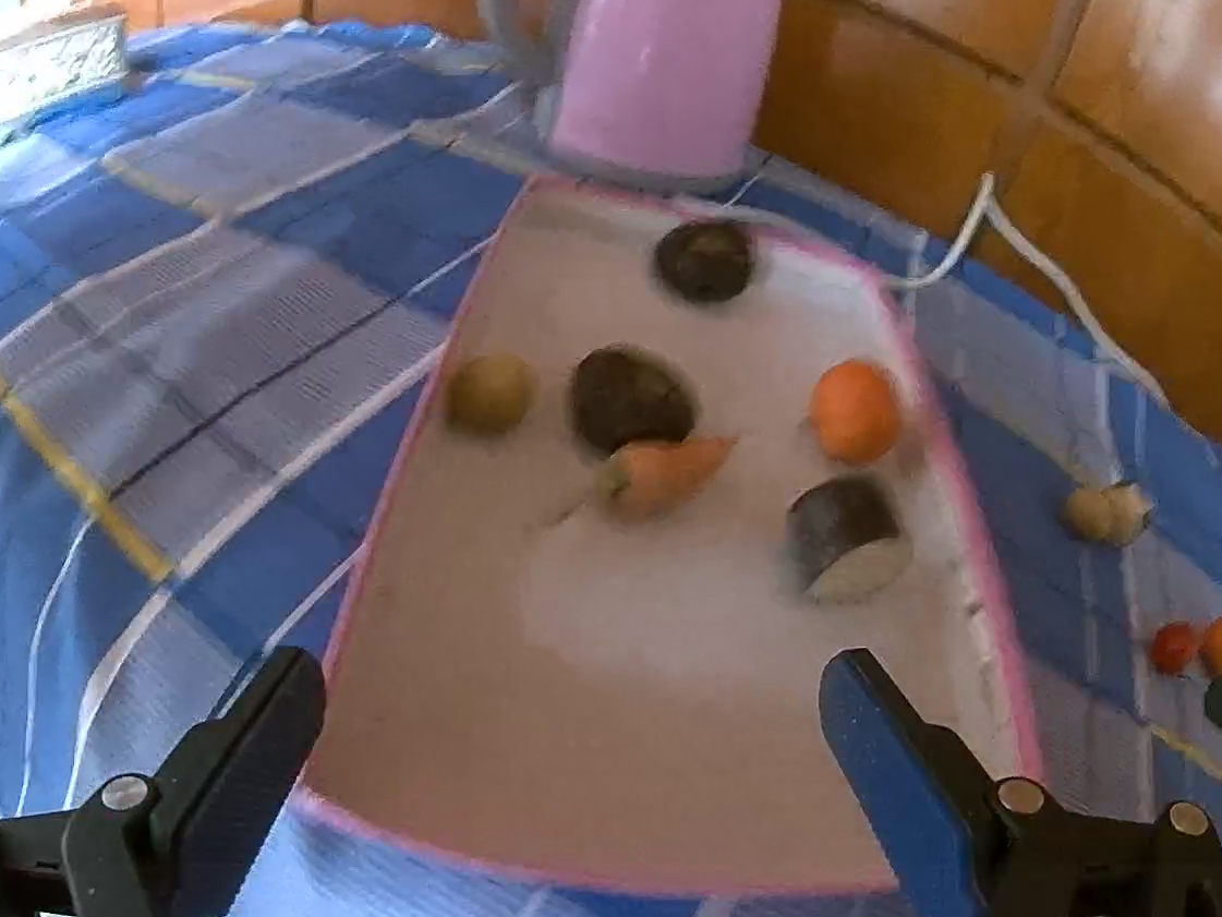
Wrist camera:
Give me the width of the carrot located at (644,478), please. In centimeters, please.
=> That'd be about 2.1 centimeters.
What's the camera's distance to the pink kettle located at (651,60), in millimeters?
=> Approximately 340 millimeters.
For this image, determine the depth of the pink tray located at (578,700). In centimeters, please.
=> I'd estimate 17.1 centimeters.
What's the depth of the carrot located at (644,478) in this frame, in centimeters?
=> Looks like 20.1 centimeters.
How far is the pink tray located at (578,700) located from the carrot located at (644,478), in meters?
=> Approximately 0.069 meters.
